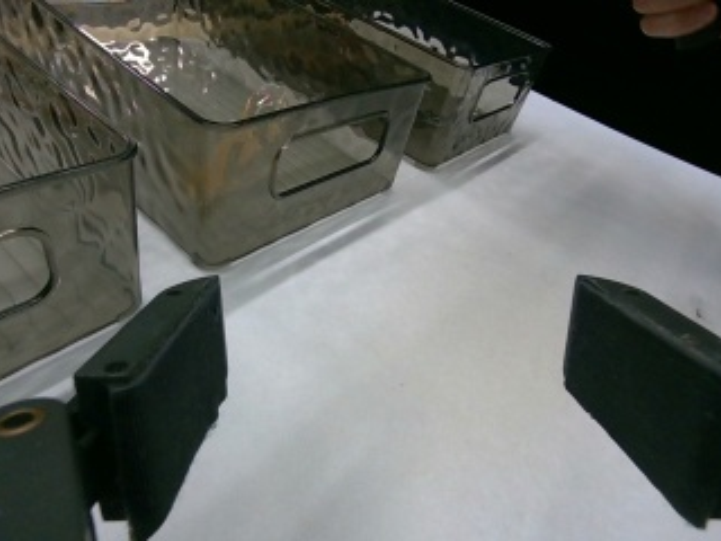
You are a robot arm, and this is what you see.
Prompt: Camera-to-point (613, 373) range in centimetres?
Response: Somewhere near 8.7 centimetres.

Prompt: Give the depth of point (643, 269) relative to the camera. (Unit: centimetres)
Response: 33.0 centimetres.

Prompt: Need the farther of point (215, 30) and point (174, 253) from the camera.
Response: Point (215, 30).

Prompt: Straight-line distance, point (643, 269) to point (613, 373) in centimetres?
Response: It comes to 28.4 centimetres.

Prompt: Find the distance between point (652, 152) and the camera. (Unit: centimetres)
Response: 50.3 centimetres from the camera.

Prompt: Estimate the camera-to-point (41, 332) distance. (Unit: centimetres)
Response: The depth is 17.0 centimetres.

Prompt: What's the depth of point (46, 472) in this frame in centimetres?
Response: I'd say 5.2 centimetres.

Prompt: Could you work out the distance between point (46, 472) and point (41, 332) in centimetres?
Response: It's about 14.1 centimetres.

